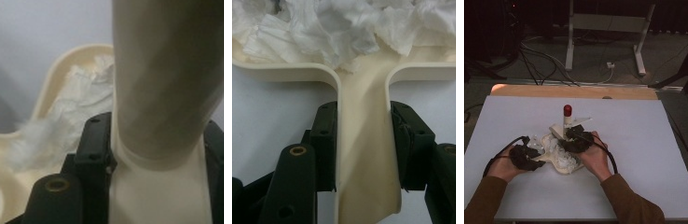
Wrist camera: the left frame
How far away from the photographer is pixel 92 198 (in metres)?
0.080

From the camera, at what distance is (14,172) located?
163 mm

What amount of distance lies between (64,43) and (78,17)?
0.028 metres

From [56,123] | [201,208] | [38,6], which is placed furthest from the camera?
[38,6]

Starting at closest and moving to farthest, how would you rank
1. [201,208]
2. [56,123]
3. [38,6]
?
[201,208], [56,123], [38,6]

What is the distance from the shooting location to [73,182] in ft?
0.245

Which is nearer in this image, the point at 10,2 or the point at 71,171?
the point at 71,171

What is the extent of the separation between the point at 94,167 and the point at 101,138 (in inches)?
0.54

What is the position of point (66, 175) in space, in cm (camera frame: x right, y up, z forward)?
(-1.2, -1.7, 7.8)

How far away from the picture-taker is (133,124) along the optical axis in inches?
2.71

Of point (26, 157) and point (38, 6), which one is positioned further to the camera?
point (38, 6)

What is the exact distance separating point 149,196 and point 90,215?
0.69 inches

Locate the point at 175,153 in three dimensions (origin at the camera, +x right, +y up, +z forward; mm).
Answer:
(16, -11, 76)

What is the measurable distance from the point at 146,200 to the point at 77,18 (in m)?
0.194

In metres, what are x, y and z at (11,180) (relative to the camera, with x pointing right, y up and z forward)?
(-0.055, -0.038, 0.162)

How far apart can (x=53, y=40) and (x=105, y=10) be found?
5.0 centimetres

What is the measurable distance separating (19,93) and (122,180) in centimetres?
15.0

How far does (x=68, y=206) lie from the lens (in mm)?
66

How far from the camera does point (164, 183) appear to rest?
0.078 meters

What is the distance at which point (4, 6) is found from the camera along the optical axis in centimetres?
25.2

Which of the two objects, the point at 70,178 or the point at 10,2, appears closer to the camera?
the point at 70,178

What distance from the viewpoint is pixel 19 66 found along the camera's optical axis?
22.1 centimetres

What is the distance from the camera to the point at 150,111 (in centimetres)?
6.0
